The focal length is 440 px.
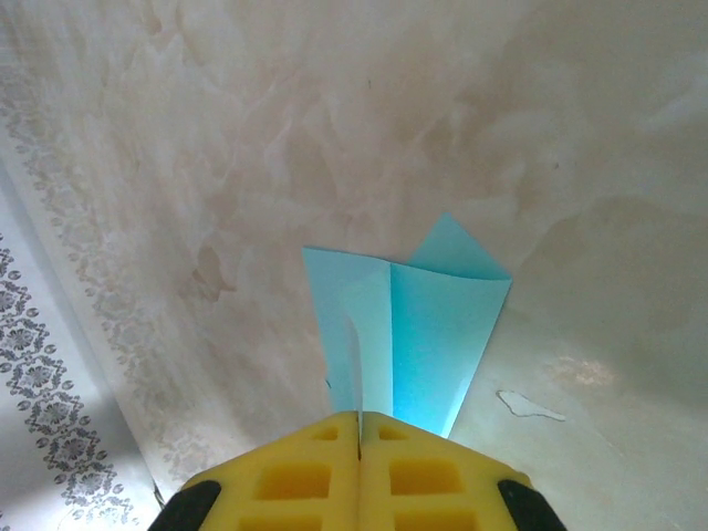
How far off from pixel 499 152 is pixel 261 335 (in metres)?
0.143

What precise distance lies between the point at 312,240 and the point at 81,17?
18.6 centimetres

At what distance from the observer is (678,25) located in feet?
0.206

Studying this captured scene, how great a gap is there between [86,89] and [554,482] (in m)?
0.297

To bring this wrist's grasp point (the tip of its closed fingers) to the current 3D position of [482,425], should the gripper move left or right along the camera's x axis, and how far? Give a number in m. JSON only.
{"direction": "right", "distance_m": 0.035}

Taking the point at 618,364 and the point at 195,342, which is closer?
the point at 618,364

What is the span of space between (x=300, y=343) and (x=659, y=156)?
138 mm

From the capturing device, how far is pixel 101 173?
0.288m

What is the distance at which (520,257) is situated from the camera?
0.094m

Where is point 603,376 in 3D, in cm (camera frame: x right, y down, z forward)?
(5.2, 2.2, 9.0)

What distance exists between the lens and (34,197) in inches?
20.38

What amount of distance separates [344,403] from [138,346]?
11.73 inches

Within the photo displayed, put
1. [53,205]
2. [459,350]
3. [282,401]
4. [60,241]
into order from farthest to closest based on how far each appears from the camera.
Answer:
[60,241]
[53,205]
[282,401]
[459,350]

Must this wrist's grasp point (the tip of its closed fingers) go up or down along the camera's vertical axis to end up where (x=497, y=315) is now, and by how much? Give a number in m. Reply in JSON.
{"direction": "up", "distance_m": 0.025}

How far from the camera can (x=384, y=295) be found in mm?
126

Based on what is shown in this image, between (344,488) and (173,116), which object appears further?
(173,116)

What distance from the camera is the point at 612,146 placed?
74mm

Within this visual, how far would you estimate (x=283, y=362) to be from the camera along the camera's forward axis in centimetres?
19.4

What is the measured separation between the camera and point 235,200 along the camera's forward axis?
0.173 metres

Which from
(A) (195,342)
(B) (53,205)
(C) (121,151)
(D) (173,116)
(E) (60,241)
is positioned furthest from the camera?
(E) (60,241)

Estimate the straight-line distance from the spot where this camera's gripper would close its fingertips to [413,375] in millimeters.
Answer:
40

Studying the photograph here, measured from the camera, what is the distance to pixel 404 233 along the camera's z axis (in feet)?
0.378

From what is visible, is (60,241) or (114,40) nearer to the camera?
(114,40)

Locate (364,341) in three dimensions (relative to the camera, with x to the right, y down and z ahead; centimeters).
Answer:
(0.3, 2.2, 13.3)

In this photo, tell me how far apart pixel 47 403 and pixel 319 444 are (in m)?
0.721

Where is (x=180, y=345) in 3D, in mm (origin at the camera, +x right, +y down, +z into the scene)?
(-119, 52, 298)

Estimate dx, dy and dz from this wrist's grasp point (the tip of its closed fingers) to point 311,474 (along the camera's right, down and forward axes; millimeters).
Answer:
(-8, -2, -22)
